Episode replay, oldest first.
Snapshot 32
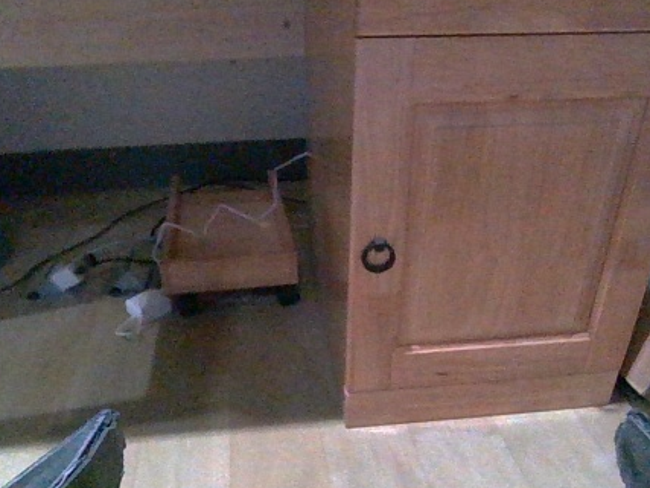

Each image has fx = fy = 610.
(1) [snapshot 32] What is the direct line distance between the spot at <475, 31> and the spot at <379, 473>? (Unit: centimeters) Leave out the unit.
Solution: 55.3
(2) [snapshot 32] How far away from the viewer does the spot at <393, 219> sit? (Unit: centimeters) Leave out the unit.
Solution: 72.2
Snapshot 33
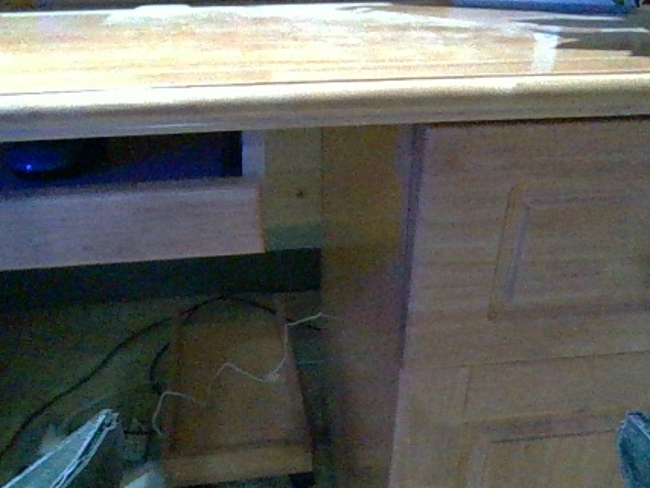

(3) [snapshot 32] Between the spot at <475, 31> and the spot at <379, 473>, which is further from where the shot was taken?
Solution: spot at <379, 473>
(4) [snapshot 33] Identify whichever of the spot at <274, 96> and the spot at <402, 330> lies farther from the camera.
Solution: spot at <402, 330>
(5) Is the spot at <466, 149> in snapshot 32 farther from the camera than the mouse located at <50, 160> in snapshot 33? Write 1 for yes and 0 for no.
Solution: 1
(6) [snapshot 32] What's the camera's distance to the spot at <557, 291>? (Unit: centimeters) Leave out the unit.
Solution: 78.4
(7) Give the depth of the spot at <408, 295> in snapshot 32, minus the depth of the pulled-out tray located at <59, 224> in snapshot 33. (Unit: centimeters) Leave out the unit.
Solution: 38.7
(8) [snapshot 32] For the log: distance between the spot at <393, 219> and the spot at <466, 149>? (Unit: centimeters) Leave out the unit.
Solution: 11.3
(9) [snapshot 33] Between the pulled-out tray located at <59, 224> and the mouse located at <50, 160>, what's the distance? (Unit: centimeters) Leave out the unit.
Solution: 3.9
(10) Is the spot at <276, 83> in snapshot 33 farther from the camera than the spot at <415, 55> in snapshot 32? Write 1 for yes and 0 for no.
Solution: 0
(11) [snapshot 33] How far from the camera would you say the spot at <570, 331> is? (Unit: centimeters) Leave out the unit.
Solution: 47.5
